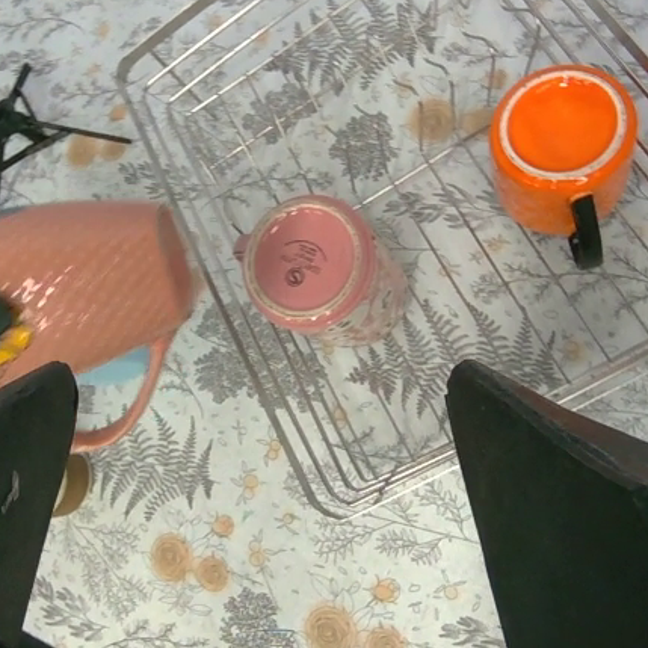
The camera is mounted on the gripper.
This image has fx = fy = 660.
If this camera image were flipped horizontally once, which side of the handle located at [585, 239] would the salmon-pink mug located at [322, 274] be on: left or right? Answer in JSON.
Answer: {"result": "right"}
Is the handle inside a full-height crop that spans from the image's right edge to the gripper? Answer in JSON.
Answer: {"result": "yes"}
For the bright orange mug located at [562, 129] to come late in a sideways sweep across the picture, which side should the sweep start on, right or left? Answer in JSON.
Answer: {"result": "left"}
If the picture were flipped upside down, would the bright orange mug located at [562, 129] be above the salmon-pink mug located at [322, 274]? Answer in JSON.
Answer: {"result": "no"}
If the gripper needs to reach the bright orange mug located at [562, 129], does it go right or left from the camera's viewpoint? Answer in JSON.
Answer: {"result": "right"}
